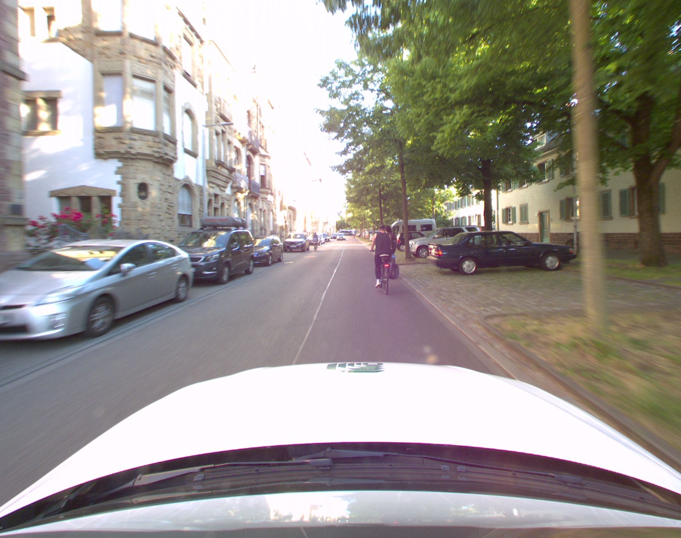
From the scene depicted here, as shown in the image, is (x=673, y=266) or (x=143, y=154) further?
(x=143, y=154)

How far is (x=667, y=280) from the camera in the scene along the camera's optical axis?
7994 millimetres

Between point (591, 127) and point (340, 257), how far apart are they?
18890 mm

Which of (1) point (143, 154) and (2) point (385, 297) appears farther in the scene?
(1) point (143, 154)

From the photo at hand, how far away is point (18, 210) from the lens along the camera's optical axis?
821 centimetres

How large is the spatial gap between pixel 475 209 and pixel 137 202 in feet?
131

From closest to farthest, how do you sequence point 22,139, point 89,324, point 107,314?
point 89,324, point 107,314, point 22,139

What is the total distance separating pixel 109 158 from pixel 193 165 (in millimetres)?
4281

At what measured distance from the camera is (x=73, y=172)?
43.9ft

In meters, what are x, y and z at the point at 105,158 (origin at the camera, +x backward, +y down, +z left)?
(-13.11, -4.22, 8.92)

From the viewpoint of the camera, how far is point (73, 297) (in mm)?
5246

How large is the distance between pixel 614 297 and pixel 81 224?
14020 millimetres

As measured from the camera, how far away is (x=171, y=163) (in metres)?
14.7

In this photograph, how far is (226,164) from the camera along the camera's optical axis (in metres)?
20.5

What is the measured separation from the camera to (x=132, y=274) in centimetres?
640

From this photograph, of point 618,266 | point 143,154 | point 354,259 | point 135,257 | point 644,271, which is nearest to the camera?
point 135,257

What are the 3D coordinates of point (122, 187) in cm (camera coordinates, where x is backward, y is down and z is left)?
(-1333, -315, 838)

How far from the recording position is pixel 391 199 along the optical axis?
27999 millimetres

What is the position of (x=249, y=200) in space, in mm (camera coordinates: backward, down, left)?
(-26530, -5277, 6999)

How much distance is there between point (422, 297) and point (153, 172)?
11.9m

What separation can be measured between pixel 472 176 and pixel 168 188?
17216 mm

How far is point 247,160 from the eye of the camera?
89.2 ft
